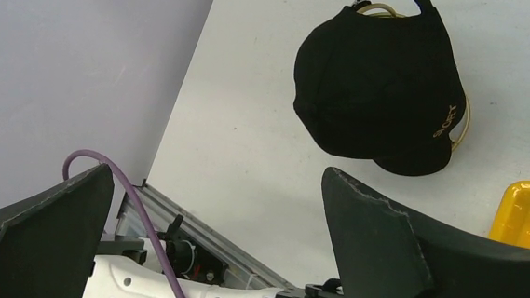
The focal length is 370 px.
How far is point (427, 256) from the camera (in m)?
0.070
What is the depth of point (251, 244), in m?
0.664
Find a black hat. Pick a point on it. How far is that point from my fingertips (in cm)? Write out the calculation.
Where the fingertips would meet: at (216, 172), depth ≈ 14.9 cm
Black hat: at (382, 98), depth ≈ 33.5 cm
Ahead = object depth − fingertip depth = 33.5 − 14.9 = 18.6 cm
Right of the fingertips ≈ 14.5 cm
Down from the fingertips ≈ -4.8 cm
Distance = √(ahead² + right² + down²) = √(18.6² + 14.5² + (-4.8)²) = 24.1 cm
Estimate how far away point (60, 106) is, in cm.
83.2
